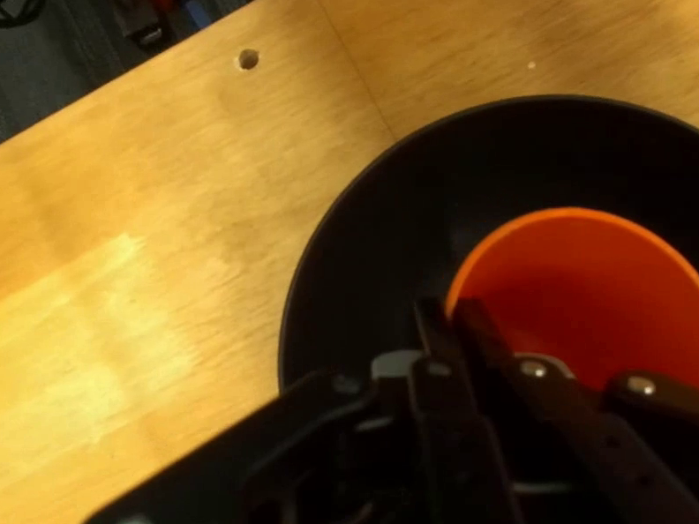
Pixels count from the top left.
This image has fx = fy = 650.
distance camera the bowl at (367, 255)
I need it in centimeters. Roughly 23.6 cm
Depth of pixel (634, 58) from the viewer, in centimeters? Roughly 27.6 cm
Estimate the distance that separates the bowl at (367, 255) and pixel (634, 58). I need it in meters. Roughly 0.145 m
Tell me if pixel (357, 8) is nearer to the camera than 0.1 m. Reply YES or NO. NO
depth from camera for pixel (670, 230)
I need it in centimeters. Roughly 23.4 cm
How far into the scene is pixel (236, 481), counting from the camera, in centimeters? Roughly 9.3 cm
